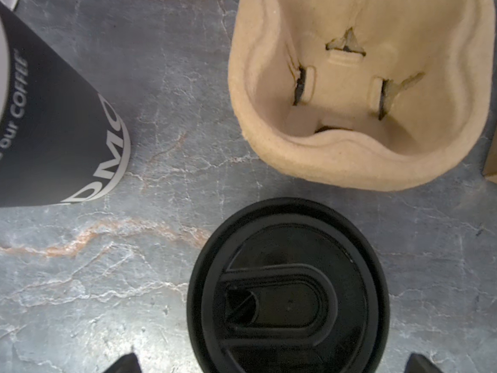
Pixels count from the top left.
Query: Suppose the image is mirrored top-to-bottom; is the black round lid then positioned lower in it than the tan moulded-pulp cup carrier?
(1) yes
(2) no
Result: (2) no
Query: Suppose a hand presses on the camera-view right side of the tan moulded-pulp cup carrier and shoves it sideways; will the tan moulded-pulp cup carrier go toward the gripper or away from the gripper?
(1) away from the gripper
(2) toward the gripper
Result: (2) toward the gripper
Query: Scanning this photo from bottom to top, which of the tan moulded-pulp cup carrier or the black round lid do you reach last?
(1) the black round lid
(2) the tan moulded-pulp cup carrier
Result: (2) the tan moulded-pulp cup carrier
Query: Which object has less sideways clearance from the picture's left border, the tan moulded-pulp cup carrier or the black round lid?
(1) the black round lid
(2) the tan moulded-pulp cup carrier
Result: (1) the black round lid
